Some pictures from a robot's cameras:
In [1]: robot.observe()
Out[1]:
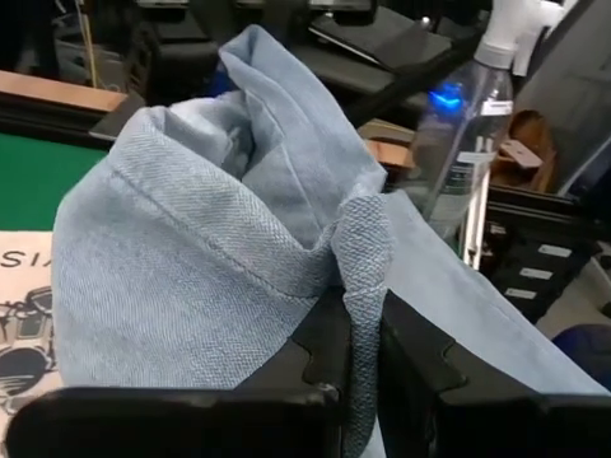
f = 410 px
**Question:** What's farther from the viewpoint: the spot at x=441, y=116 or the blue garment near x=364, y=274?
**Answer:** the spot at x=441, y=116

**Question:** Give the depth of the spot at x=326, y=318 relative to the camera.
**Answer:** about 8.2 centimetres

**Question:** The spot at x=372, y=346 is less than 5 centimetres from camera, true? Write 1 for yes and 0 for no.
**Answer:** 0

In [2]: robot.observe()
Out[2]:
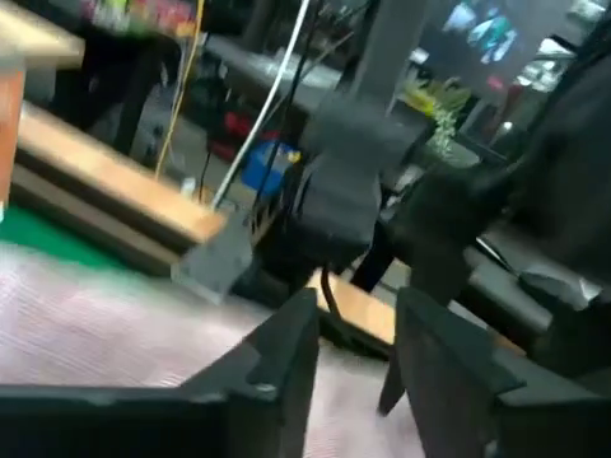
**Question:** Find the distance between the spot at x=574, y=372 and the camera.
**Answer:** about 14.4 centimetres

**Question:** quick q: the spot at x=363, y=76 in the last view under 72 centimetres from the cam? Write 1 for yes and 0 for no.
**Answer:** 1

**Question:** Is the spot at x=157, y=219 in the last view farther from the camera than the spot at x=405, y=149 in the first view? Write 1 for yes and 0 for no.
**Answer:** 0

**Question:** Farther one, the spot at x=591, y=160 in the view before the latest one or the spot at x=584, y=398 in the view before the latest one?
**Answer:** the spot at x=591, y=160 in the view before the latest one

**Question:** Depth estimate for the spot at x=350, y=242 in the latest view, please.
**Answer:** about 31.3 centimetres

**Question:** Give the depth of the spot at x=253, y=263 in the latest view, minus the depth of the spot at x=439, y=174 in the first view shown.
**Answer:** -6.8 centimetres

